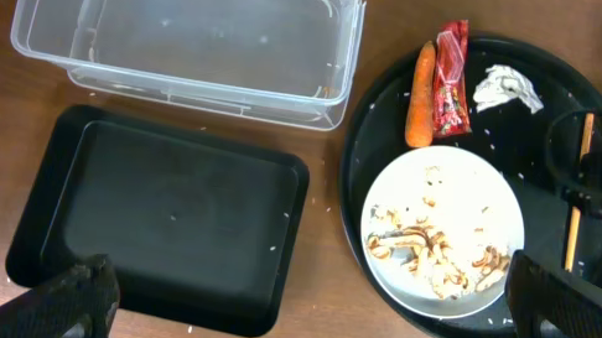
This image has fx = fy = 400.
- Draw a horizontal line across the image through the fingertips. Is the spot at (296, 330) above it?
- no
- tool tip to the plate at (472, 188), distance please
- 16.3 inches
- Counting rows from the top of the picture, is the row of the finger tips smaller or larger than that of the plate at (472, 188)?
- larger
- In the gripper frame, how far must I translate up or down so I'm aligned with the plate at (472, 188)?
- down: 7.5 inches
